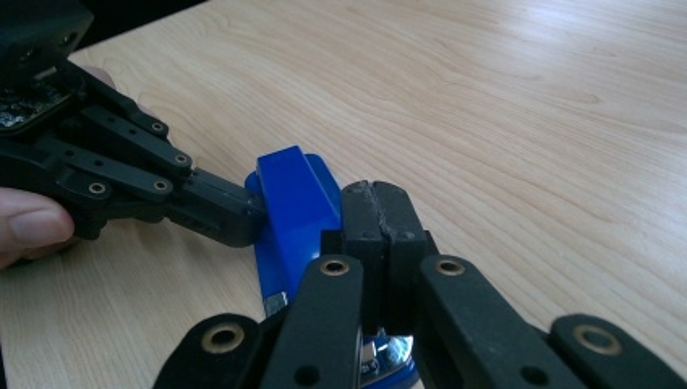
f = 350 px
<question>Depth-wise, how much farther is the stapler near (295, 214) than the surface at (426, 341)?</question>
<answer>About 6.7 centimeters.</answer>
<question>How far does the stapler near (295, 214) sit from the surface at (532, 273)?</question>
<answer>Around 11.1 centimeters, point to point.</answer>
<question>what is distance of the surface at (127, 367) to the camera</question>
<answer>I'd say 15.2 centimeters.</answer>
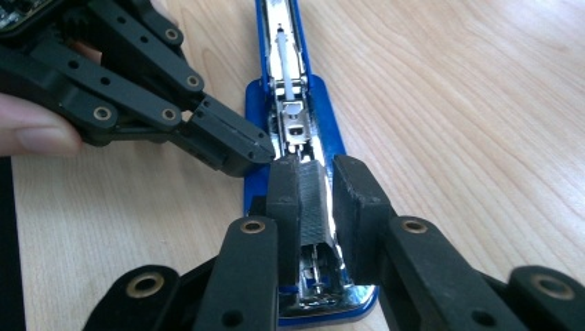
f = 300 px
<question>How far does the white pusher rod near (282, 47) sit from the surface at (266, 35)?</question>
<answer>Around 1.5 centimeters, point to point.</answer>
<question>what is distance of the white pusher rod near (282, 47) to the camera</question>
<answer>I'd say 16.2 centimeters.</answer>
